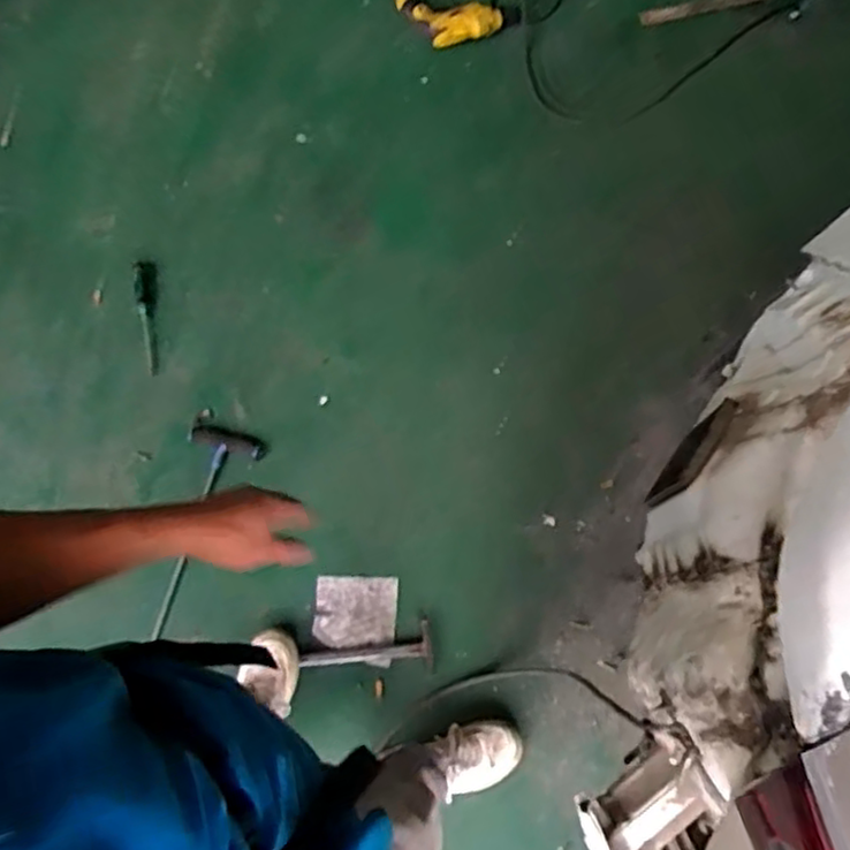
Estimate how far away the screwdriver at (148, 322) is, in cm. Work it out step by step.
Edge pixels: (149, 261), (150, 373)
True size across the line of sight ~ 23.9 cm
Apparent size = sqrt((150 - 149)**2 + (373 - 261)**2) = 112 px
Focal length ~ 750 px
Distance from the camera = focal length * true size / apparent size = 750 * 23.9 / 112 = 160.0 cm
